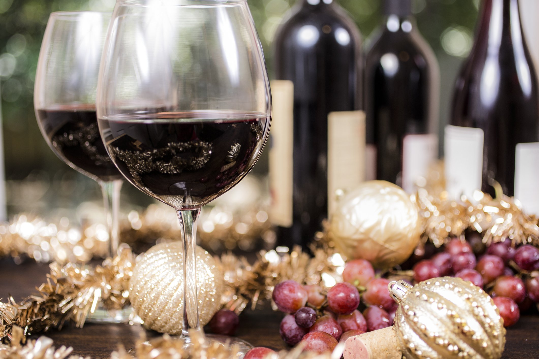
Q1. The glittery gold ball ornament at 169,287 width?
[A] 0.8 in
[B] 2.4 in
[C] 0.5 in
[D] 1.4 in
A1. [B]

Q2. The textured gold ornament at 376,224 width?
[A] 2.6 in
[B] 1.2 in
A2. [A]

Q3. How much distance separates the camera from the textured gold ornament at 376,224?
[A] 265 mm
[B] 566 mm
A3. [B]

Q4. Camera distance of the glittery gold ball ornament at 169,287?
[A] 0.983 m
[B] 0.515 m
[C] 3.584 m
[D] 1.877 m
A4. [B]

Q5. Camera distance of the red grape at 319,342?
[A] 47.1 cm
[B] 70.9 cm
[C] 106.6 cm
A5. [A]

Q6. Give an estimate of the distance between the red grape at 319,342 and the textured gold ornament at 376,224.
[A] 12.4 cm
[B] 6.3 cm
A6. [A]

